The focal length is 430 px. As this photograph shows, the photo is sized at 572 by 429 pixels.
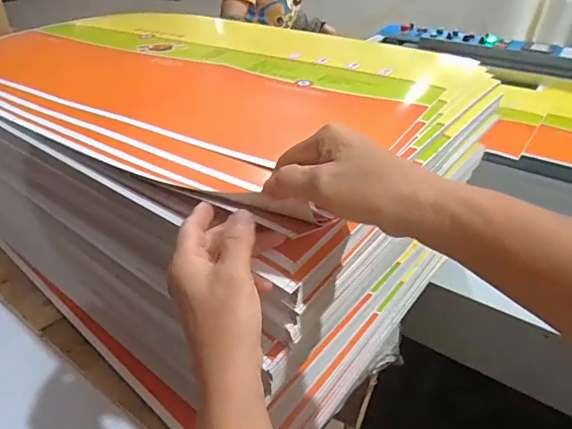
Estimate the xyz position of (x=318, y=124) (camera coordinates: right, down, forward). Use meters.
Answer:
(0.040, -0.118, 0.588)

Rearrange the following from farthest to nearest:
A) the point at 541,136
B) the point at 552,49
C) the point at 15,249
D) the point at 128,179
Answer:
the point at 552,49, the point at 541,136, the point at 15,249, the point at 128,179

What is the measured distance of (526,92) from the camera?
1.49 m

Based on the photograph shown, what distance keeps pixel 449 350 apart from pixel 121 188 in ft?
2.05

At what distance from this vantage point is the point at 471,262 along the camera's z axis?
28.3 cm

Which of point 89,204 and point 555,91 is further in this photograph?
point 555,91

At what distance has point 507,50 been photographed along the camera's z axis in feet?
5.58

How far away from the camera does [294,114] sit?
0.59 meters

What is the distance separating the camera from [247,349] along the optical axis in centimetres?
27.0

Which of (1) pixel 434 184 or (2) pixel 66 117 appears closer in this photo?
(1) pixel 434 184

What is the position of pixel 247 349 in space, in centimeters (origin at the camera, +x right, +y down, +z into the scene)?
(-2.6, 8.6, 27.0)

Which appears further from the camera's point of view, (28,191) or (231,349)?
(28,191)

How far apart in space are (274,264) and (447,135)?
0.956ft

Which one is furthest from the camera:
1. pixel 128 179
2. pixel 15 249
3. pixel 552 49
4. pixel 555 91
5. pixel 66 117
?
pixel 552 49

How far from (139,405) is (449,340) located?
20.66 inches

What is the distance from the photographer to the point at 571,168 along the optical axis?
3.422ft

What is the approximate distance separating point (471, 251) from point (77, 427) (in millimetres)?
475

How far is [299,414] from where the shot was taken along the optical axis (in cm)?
46.3

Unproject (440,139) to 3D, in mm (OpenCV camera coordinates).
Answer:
(170, -82, 509)

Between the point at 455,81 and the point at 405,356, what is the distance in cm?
80.0

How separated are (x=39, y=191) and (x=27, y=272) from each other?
0.23m

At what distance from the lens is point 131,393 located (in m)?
0.52

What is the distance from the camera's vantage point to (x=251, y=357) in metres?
0.27
